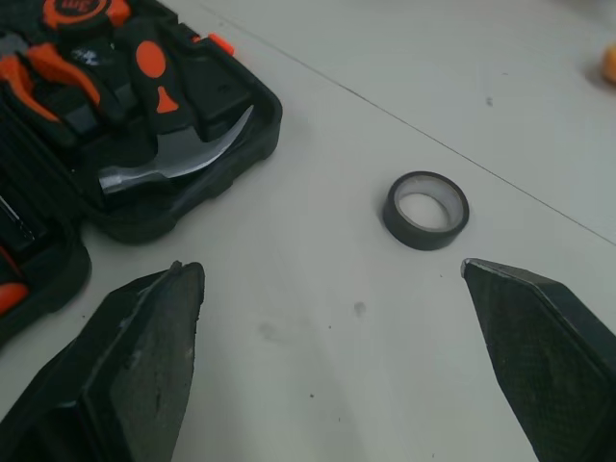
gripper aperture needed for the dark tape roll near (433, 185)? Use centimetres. To grasp the dark tape roll near (433, 185), the gripper must open about 5.1 cm.
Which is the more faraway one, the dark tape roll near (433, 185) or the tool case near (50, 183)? As for the dark tape roll near (433, 185) and the tool case near (50, 183), the farther away is the dark tape roll.
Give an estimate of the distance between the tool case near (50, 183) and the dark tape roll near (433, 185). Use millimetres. The direct distance between the tool case near (50, 183) and the dark tape roll near (433, 185) works out to 233 mm.
